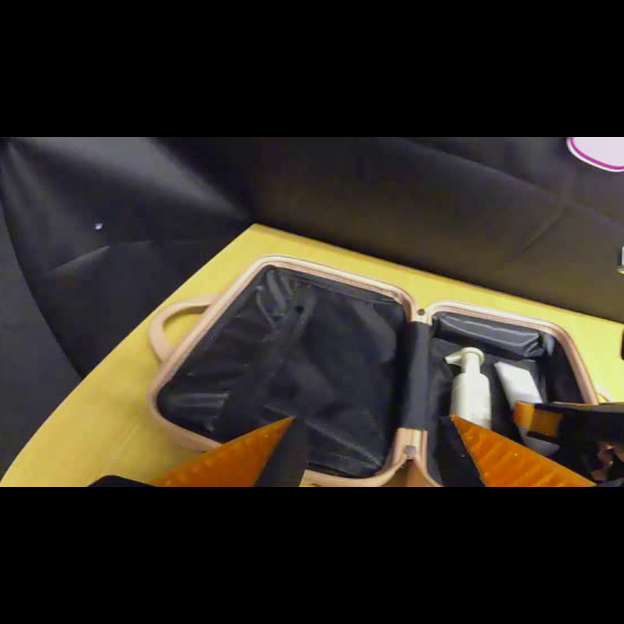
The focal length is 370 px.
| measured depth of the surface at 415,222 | 532 mm |
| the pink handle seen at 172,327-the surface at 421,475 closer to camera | the surface at 421,475 |
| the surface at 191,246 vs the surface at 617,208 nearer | the surface at 617,208 |
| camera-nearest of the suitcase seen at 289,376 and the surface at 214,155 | the suitcase seen at 289,376 |
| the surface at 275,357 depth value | 377 mm |
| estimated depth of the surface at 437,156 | 409 mm |
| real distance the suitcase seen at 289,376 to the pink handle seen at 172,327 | 182 mm |
